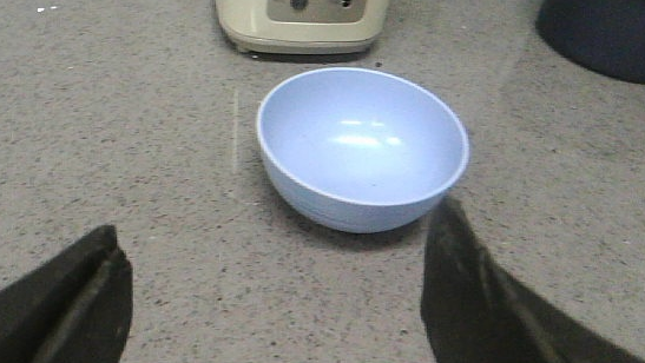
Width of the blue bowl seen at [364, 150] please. 0.127 m
